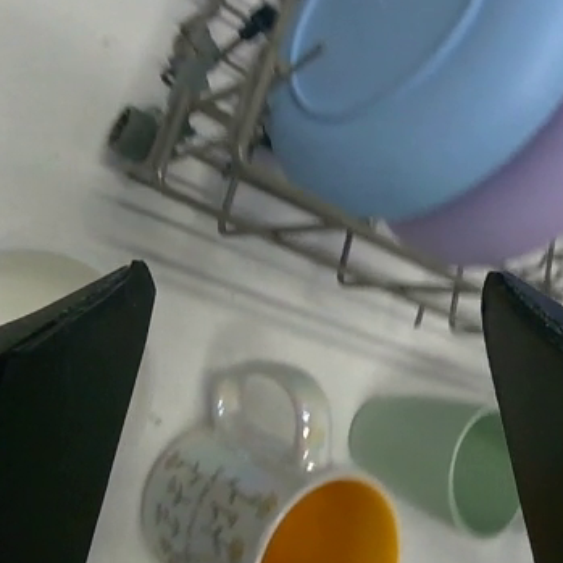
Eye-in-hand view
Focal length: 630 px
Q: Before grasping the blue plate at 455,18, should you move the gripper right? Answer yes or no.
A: Yes
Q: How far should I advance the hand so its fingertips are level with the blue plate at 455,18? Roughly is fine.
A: The blue plate at 455,18: 14 cm.
